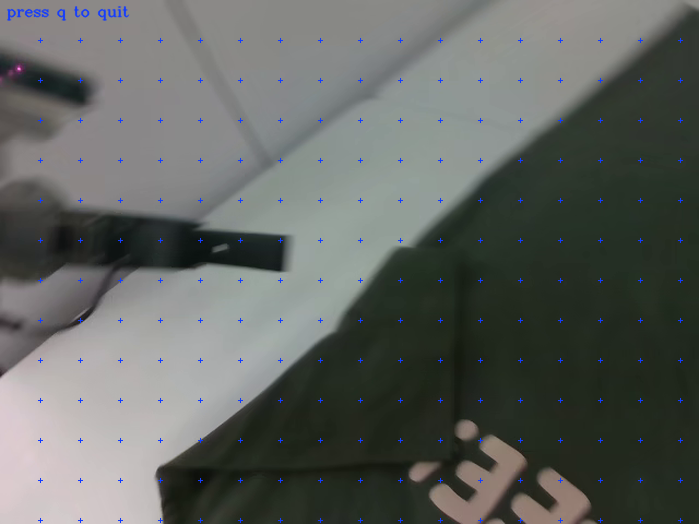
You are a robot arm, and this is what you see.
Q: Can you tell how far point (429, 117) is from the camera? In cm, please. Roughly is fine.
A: 73 cm.
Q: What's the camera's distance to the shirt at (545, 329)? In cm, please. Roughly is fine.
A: 44 cm.
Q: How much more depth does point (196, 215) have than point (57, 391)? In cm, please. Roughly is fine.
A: 16 cm.
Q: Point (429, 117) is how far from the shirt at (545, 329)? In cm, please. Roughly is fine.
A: 36 cm.
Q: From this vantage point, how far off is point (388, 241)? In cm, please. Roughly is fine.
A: 60 cm.
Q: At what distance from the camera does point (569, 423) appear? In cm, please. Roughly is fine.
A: 39 cm.
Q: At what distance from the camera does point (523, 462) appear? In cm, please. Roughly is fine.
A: 38 cm.
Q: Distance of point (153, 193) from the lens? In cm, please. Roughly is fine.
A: 81 cm.
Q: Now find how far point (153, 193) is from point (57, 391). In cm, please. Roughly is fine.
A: 26 cm.
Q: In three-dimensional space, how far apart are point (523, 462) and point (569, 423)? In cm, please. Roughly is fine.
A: 4 cm.
